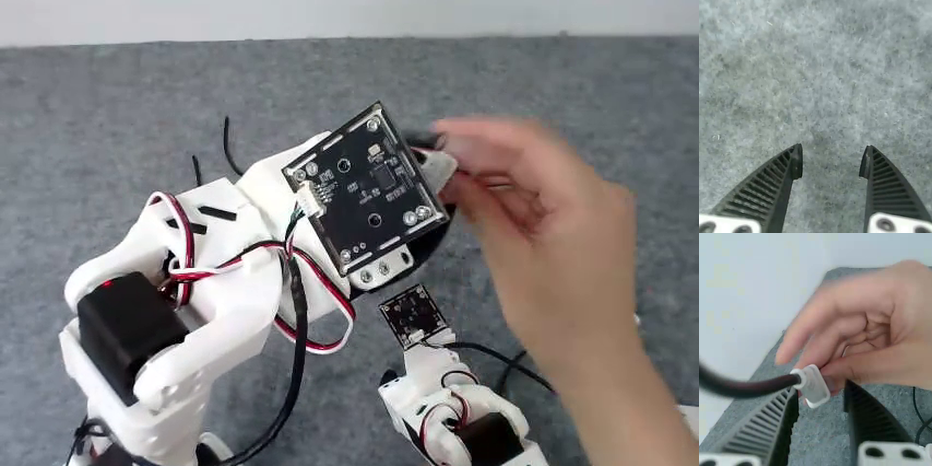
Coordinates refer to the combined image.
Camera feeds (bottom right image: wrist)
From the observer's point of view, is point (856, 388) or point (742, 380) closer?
point (856, 388)

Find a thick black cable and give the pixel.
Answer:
(721, 381)

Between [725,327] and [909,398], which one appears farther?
[725,327]

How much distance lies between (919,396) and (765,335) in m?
0.40

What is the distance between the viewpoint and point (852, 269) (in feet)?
2.39

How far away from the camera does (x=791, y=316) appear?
65.6 centimetres

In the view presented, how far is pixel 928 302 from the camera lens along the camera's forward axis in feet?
0.37

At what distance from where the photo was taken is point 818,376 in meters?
0.13

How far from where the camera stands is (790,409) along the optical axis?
0.11 m

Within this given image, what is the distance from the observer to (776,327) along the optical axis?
62.0 centimetres

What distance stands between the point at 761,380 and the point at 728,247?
303 mm

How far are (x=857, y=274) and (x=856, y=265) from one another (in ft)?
0.19

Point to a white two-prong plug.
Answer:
(812, 385)

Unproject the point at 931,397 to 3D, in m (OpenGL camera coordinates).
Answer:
(0.206, -0.085, -0.385)

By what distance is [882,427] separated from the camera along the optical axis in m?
0.09

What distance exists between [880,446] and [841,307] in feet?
0.28

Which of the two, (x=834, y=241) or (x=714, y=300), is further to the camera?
(x=834, y=241)

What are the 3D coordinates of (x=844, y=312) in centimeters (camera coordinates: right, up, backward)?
(1.8, 2.4, -13.7)

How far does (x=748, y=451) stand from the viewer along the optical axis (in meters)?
0.08
